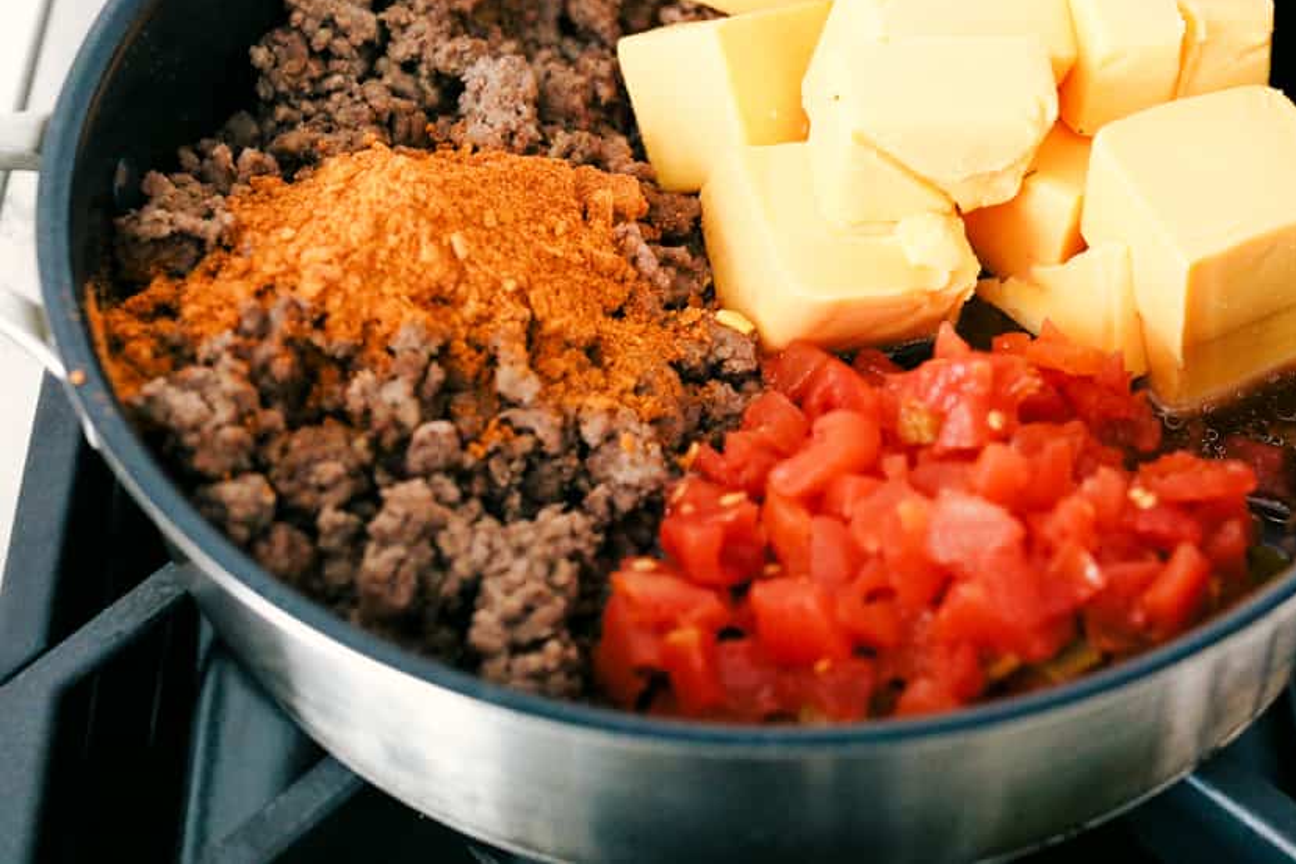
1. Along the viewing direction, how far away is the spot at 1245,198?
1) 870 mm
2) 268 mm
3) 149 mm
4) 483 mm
4
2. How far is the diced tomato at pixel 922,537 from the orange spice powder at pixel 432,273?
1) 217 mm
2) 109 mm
2
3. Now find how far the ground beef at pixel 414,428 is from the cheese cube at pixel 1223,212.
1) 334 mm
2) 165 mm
2
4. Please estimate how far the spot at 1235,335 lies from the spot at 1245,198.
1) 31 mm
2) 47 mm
1
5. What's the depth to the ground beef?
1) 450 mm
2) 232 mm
1
